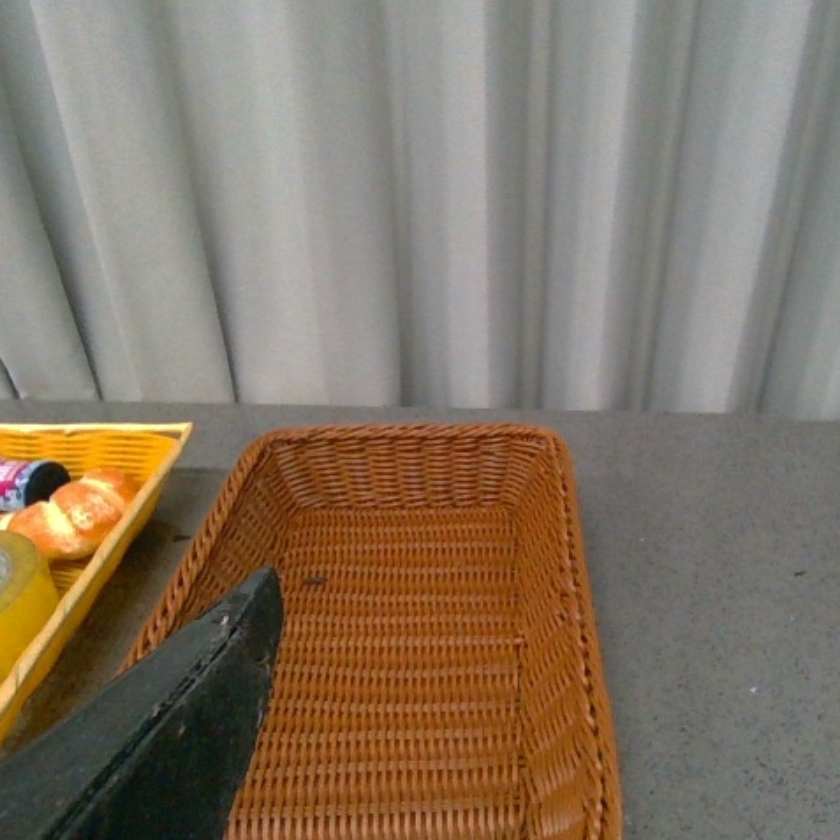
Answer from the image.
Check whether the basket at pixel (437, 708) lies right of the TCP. No.
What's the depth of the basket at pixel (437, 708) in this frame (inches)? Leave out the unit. 15.8
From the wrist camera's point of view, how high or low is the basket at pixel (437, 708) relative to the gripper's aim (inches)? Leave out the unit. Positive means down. +10.7
